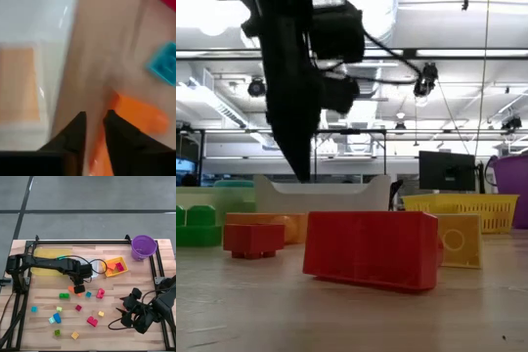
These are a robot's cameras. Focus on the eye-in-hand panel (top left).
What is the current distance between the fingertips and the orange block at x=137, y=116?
6 centimeters

